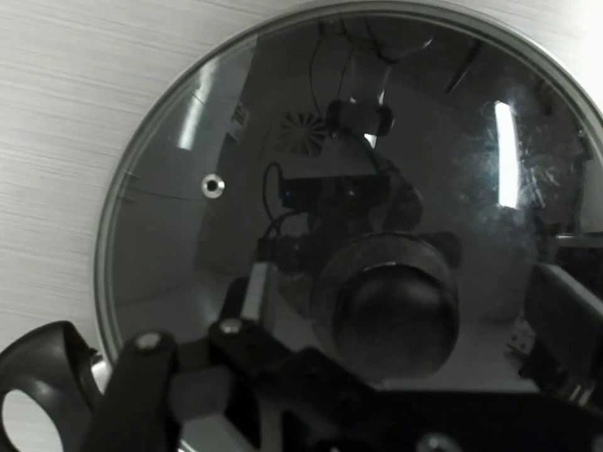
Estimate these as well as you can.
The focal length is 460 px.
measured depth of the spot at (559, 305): 13.9cm
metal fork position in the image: not visible
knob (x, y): (396, 314)
